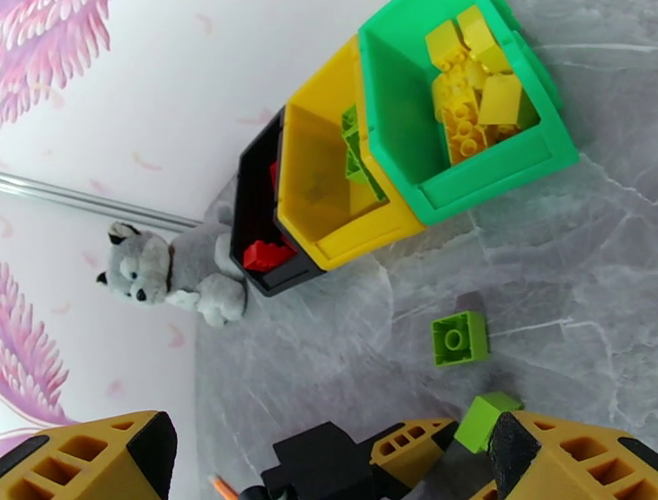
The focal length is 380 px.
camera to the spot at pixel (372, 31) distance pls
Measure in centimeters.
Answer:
28.7 centimeters
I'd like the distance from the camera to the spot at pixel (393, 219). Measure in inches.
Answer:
10.8 inches
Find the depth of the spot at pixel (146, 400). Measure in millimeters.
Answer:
696 millimeters
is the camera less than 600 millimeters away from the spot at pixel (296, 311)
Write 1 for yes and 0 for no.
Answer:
1
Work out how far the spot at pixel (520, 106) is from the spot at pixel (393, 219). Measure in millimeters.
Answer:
123 millimeters
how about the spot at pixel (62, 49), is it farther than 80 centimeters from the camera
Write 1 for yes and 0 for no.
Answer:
0
